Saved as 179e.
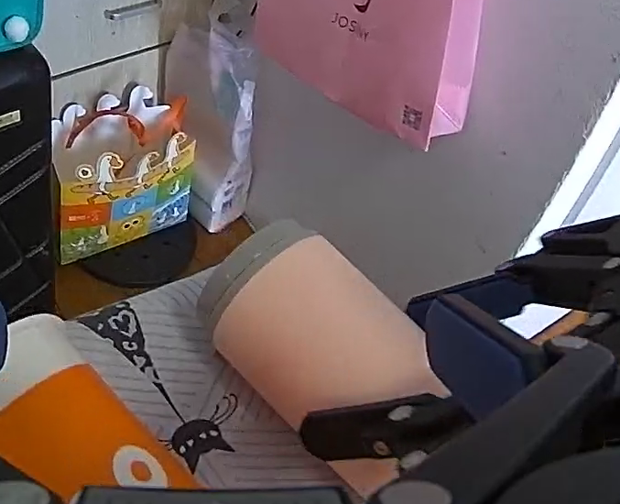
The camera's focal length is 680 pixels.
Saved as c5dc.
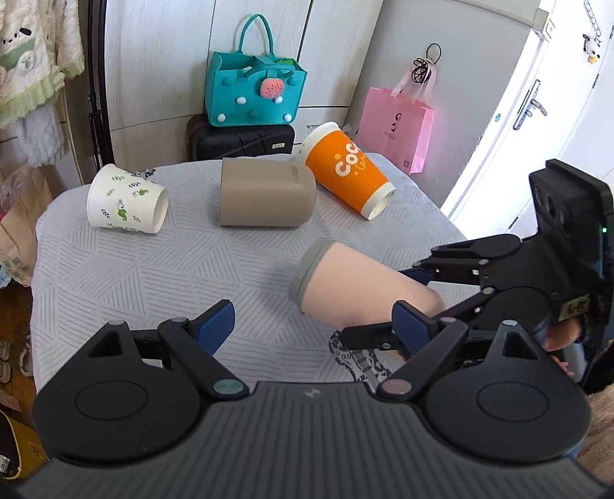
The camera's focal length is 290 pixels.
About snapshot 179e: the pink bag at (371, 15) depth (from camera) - 77.8 cm
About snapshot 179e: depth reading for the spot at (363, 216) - 102.9 cm
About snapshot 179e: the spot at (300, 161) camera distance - 109.1 cm
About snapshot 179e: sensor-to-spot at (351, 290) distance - 25.1 cm
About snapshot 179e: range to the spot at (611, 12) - 63.0 cm
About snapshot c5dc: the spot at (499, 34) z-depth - 57.7 cm
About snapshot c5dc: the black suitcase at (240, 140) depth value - 83.9 cm
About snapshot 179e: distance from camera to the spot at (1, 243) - 78.0 cm
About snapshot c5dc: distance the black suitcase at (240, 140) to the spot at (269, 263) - 65.2 cm
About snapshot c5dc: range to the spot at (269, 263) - 30.3 cm
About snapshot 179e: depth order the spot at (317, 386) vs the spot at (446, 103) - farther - The spot at (446, 103)
